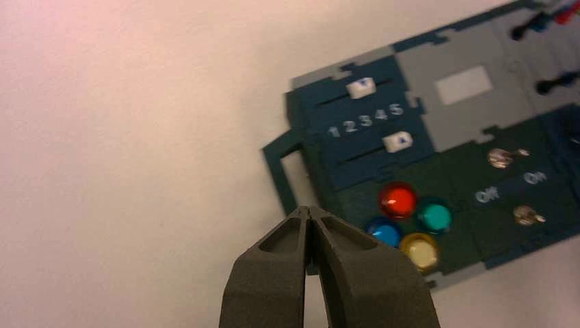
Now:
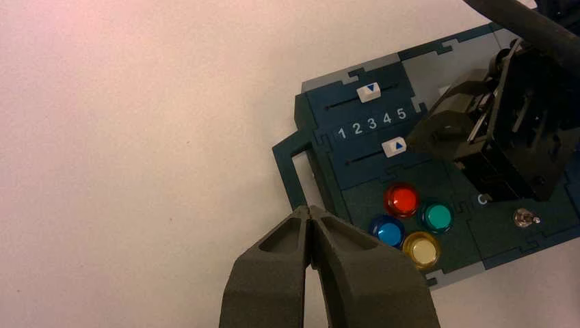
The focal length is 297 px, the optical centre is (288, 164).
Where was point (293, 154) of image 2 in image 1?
[284, 154]
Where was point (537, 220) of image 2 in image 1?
[539, 217]
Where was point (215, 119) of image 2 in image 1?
[204, 119]
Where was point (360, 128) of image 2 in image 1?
[354, 126]
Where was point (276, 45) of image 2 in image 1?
[266, 40]
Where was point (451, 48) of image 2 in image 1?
[446, 38]
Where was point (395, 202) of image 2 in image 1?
[391, 203]
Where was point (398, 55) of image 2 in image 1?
[393, 47]
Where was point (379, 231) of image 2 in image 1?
[376, 233]
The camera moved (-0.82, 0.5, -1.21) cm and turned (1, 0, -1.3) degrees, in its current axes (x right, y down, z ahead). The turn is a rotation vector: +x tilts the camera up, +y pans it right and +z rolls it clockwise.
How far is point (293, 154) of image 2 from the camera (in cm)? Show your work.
In image 1: (284, 154)
Lens distortion: small
With the camera's turn undone = (284, 154) rotated by (-1, 0, 1.3) degrees = (284, 159)
Parallax in x = 284 − 293 = -9 px, too small to triangulate
Estimated depth ≈ 27.5 cm
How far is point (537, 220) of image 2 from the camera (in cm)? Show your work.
In image 1: (539, 217)
Lens distortion: small
With the camera's turn undone = (539, 217) rotated by (-1, 0, 1.3) degrees = (539, 228)
Parallax in y = 228 − 220 = 8 px, too small to triangulate
Estimated depth ≈ 25.4 cm
